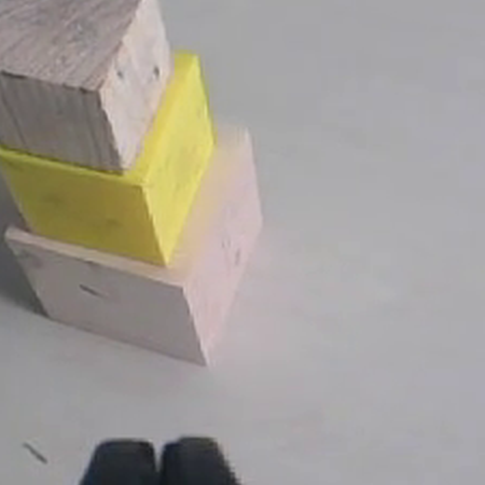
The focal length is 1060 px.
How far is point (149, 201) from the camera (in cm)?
37.6
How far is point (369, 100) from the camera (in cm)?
53.5
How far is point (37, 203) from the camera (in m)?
0.406
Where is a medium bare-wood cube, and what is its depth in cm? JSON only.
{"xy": [70, 59], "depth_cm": 33.2}
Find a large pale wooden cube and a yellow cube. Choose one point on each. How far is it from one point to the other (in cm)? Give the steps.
Large pale wooden cube: pixel (171, 309), depth ≈ 43.5 cm
Yellow cube: pixel (113, 212), depth ≈ 38.8 cm
Gap in the image plane ≈ 4.5 cm
Depth gap = 43.5 − 38.8 = 4.7 cm
Total distance = √(gap in the image plane² + depth gap²) = √(4.5² + 4.7²) = 6.5 cm
